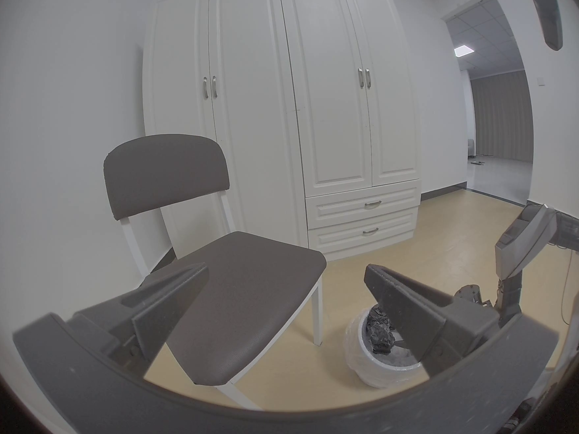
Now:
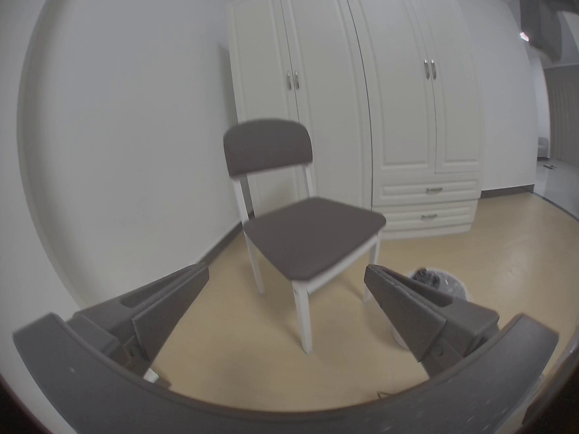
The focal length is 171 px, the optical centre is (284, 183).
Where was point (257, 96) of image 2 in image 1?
[168, 107]
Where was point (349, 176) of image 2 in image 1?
[279, 199]
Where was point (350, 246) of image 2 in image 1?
[282, 316]
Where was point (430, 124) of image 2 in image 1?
[365, 136]
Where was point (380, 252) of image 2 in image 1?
[324, 278]
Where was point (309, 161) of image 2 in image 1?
[226, 188]
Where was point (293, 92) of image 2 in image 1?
[210, 102]
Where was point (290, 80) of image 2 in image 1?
[206, 87]
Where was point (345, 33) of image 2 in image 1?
[275, 37]
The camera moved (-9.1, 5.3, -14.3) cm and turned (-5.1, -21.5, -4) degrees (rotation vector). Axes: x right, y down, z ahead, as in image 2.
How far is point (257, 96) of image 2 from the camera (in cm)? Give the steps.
In image 1: (168, 107)
Lens distortion: too large to triangulate
Depth by eye ≈ 97.9 cm
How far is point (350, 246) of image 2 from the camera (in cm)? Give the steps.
In image 1: (282, 316)
Lens distortion: too large to triangulate
Depth by eye ≈ 40.4 cm
